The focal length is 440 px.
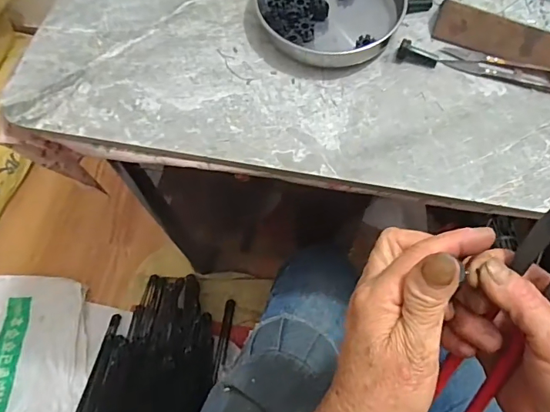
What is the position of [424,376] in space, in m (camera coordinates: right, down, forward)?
(0.076, 0.086, 0.216)

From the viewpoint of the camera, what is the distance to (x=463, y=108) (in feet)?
1.25

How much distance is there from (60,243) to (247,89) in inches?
37.69

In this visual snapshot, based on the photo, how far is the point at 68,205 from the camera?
1.20 metres

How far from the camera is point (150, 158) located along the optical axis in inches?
15.32

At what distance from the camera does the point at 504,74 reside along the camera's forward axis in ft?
1.29

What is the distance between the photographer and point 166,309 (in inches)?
39.52

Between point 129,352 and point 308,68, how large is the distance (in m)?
0.76

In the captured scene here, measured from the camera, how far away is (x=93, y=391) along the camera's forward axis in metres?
0.96

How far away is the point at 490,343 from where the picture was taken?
0.817 feet

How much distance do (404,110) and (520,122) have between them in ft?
0.36

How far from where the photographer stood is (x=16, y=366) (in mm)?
1070

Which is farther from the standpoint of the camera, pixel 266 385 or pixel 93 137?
pixel 266 385

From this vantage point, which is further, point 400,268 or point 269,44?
point 269,44

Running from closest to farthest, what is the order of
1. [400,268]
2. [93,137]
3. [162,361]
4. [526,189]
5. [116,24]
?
[400,268]
[526,189]
[93,137]
[116,24]
[162,361]

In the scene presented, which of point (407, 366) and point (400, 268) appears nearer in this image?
point (407, 366)

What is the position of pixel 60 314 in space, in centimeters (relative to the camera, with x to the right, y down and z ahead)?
(-48.2, 24.7, 109.1)

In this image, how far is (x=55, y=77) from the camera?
0.41 meters

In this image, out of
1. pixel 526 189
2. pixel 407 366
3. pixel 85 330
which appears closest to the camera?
pixel 407 366

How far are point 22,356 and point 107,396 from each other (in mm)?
269

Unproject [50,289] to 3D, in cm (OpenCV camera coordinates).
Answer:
(-51.1, 19.3, 110.6)

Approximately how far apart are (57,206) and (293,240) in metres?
0.61

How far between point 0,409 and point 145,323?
13.25 inches
